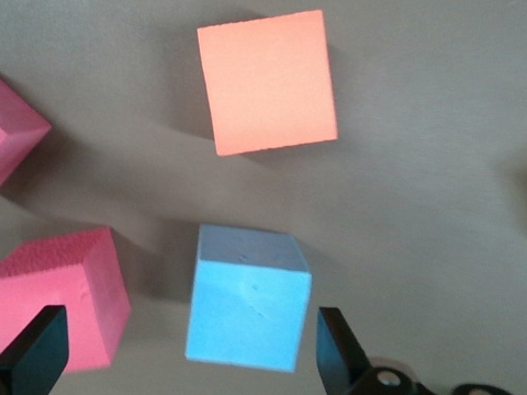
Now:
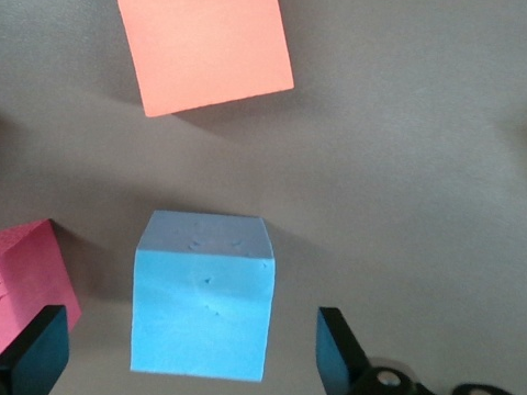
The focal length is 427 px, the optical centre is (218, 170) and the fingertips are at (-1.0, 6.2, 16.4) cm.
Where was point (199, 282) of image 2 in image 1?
[248, 288]
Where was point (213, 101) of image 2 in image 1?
[272, 146]
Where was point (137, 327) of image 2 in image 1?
[194, 323]
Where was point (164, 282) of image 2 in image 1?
[219, 287]
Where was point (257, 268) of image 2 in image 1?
[295, 279]
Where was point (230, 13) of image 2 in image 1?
[290, 78]
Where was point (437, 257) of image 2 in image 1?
[436, 273]
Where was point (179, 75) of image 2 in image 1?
[247, 124]
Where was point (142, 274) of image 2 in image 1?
[201, 281]
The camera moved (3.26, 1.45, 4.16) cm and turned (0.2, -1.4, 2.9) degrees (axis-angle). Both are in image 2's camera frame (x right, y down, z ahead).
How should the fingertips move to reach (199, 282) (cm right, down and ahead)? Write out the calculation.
Same point in image 1: (248, 288)
Lens distortion: small
Corrected for the turn = (248, 288) rotated by (-0.2, 1.4, -2.9) degrees = (265, 288)
Parallax in x = 265 - 199 = 66 px
Pixels from centre = 265 - 218 = 47 px
Depth = (focal length × move right - pixels from centre × move ahead) / parallax = (427 × 3.26 - 47 × 4.16) / 66 = (1392.02 - 195.52) / 66 = 1196.5 / 66 = 18.1 cm
Right of the camera = (x - centre x) × depth / focal length = (199 - 218) × 18.1 / 427 = -0.8 cm
Down from the camera = (y - centre y) × depth / focal length = (282 - 170) × 18.1 / 427 = 4.7 cm
From the fingertips = (right, down, depth) - fingertips = (-0.8, 4.7, 18.1) - (-1.0, 6.2, 16.4) = (0.2, -1.5, 1.7) cm
Would the fingertips close on that exact spot? no
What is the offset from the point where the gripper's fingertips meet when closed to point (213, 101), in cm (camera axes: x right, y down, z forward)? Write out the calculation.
Same point in image 1: (272, 146)
Lens distortion: small
Corrected for the turn = (272, 146) rotated by (-0.2, 1.4, -2.9) degrees = (281, 144)
Parallax in x = 281 - 213 = 68 px
Pixels from centre = 281 - 218 = 63 px
Depth = (focal length × move right - pixels from centre × move ahead) / parallax = (427 × 3.26 - 63 × 4.16) / 68 = (1392.02 - 262.08) / 68 = 1129.94 / 68 = 16.6 cm
Right of the camera = (x - centre x) × depth / focal length = (213 - 218) × 16.6 / 427 = -0.2 cm
Down from the camera = (y - centre y) × depth / focal length = (101 - 170) × 16.6 / 427 = -2.7 cm
From the fingertips = (right, down, depth) - fingertips = (-0.2, -2.7, 16.6) - (-1.0, 6.2, 16.4) = (0.8, -8.9, 0.2) cm
Would the fingertips close on that exact spot? no
